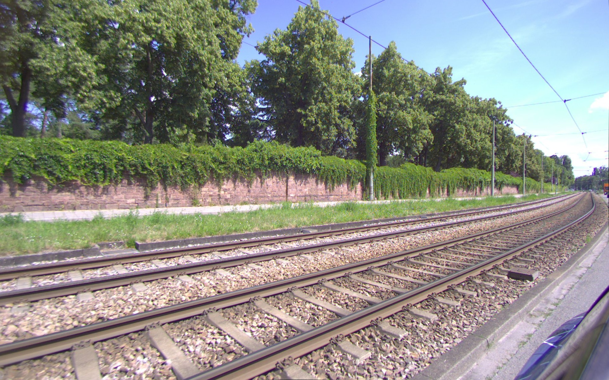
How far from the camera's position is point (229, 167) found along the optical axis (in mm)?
16839

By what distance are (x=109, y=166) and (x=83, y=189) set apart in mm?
1309

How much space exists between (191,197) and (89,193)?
426cm

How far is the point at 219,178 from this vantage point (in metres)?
16.6

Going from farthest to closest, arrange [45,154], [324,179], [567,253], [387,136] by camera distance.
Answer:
[387,136]
[324,179]
[45,154]
[567,253]

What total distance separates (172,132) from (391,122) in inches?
824

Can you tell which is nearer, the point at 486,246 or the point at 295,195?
the point at 486,246

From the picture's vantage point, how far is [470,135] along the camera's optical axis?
130 feet

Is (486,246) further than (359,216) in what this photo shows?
No

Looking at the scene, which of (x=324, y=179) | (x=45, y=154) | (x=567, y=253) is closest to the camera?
(x=567, y=253)

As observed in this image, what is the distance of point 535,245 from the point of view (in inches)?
317

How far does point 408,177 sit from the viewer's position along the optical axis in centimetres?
2816

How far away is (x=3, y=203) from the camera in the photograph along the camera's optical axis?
1134 cm

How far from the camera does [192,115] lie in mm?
17174

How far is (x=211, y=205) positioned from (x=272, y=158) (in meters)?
4.45

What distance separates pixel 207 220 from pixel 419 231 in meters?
6.65

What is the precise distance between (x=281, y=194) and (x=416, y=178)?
15253 millimetres

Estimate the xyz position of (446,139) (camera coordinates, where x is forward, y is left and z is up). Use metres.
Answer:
(41.27, -19.07, 5.90)

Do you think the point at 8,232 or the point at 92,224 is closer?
the point at 8,232

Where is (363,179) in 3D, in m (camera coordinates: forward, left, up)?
(24.34, -4.89, 0.52)

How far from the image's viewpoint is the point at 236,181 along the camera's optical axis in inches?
685

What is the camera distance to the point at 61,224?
27.7ft

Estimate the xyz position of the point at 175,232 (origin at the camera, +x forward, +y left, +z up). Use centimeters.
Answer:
(777, 308, -111)
